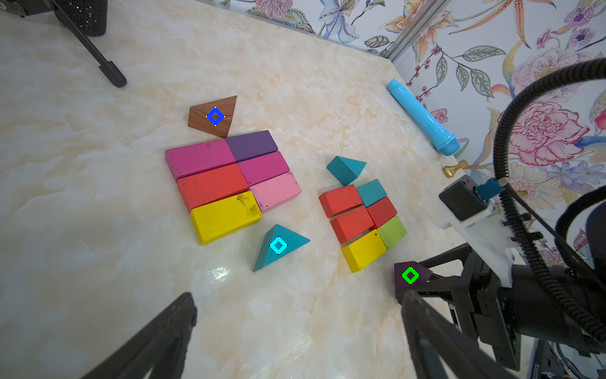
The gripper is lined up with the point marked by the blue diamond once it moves 9.0 cm left and 4.6 cm up.
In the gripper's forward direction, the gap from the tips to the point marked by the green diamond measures 11.8 cm.
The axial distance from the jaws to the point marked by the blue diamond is 17.1 cm.
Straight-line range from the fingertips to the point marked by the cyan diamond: 10.4 cm.
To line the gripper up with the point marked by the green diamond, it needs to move 13.0 cm right.
